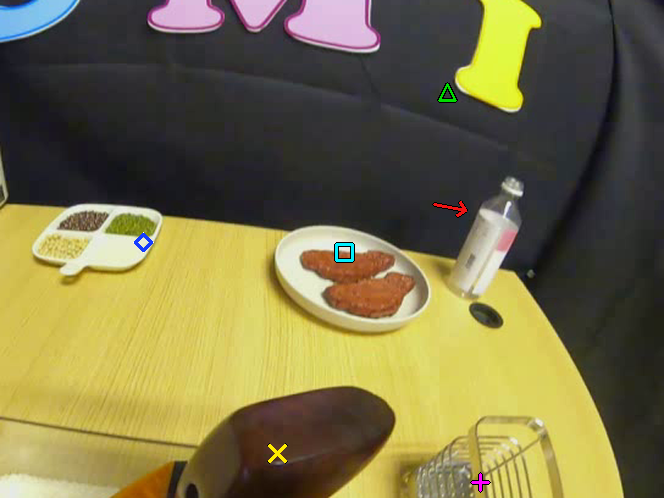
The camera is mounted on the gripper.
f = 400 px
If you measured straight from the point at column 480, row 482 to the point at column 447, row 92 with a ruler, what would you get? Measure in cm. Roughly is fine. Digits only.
67
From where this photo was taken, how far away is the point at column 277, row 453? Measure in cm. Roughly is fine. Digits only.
6
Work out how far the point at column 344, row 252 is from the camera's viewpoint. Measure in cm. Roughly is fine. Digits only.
55
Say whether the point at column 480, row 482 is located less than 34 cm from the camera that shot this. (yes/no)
Yes.
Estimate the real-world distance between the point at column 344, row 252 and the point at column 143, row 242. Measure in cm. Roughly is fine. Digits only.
27
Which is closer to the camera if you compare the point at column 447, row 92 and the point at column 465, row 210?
point at column 447, row 92
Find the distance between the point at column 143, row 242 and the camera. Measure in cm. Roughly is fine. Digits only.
46
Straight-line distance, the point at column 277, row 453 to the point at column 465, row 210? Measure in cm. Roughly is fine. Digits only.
80
